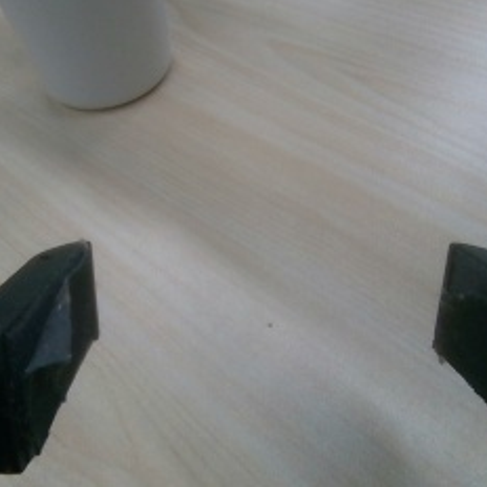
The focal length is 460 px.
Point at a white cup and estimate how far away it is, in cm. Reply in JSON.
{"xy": [89, 26], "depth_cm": 19.2}
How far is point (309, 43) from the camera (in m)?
0.24
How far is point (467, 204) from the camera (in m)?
0.17
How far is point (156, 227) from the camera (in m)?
0.18
